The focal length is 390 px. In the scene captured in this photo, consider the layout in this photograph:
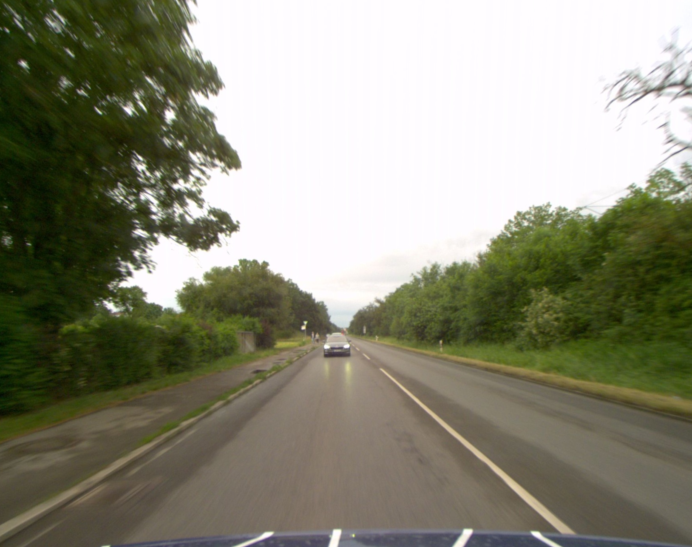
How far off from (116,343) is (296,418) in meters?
6.36

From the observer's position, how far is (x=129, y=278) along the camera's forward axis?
9.61m

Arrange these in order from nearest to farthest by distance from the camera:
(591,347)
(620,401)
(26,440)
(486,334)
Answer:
(26,440)
(620,401)
(591,347)
(486,334)

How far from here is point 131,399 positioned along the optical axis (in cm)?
893

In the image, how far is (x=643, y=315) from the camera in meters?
15.0

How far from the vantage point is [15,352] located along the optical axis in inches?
264

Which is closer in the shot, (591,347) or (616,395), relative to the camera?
(616,395)

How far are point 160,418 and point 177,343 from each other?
757 cm

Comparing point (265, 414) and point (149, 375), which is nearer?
point (265, 414)

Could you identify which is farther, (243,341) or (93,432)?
(243,341)

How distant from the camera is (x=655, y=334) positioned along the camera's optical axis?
45.9 ft

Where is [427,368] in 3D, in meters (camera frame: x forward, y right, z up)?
(16.72, 3.57, -4.23)

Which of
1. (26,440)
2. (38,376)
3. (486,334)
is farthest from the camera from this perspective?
(486,334)

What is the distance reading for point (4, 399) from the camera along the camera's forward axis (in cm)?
684

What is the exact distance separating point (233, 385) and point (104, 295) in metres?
4.45

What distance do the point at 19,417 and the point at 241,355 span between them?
54.4ft

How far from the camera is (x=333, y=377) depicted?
1343 cm

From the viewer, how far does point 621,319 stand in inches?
633

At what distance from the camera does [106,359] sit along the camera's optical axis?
10.1m

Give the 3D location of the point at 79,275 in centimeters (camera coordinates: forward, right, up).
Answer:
(999, -692, -9)

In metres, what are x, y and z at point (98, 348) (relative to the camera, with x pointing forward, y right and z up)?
(9.84, -6.52, -1.98)

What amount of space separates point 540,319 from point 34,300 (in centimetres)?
2138

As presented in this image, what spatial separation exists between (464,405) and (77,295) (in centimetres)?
890
